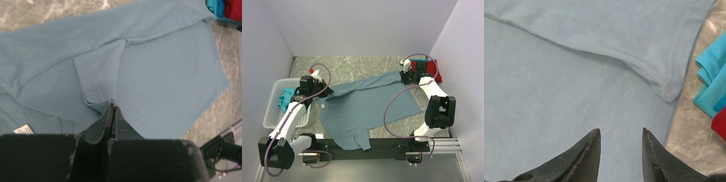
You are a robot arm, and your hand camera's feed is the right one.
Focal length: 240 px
| point-to-point distance the sleeve hem at column 669, row 87–point column 503, row 77 | 0.17 m. |
| measured distance point column 569, row 175 to point column 700, row 156 | 0.22 m. |
| depth reading for the sleeve hem at column 669, row 87 | 0.22 m. |
